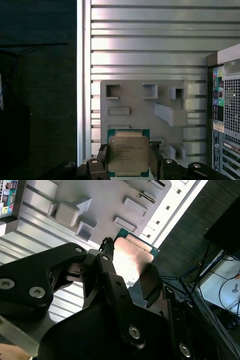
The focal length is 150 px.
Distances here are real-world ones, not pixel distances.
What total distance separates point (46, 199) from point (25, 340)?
1.195ft

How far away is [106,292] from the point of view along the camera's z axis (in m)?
0.085

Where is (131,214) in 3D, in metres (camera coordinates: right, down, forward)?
(0.029, -0.128, 0.348)

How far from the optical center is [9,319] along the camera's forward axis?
0.196ft

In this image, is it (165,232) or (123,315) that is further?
(165,232)

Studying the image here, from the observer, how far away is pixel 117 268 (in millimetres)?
160

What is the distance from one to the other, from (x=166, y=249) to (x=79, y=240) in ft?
3.339

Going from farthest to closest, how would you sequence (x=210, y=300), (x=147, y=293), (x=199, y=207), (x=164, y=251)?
(x=210, y=300), (x=164, y=251), (x=199, y=207), (x=147, y=293)

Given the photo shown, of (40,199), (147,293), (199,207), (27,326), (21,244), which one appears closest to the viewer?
(27,326)

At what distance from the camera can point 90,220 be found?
357mm

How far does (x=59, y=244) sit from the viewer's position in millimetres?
396

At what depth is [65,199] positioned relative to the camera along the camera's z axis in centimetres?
33.7

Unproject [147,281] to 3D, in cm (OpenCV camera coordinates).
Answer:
(2.8, 1.3, 15.0)

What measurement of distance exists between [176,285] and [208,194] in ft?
2.429

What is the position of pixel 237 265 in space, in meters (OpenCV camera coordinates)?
(0.959, -0.029, 1.197)

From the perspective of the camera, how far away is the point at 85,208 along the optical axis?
32.6 cm

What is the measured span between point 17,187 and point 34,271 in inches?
13.55

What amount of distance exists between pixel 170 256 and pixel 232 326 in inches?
47.00

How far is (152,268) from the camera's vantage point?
0.152 metres

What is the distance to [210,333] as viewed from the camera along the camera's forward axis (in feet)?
0.306

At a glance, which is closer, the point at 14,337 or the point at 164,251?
the point at 14,337

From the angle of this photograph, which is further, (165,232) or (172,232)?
(172,232)

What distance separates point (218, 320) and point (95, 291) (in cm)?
124.8
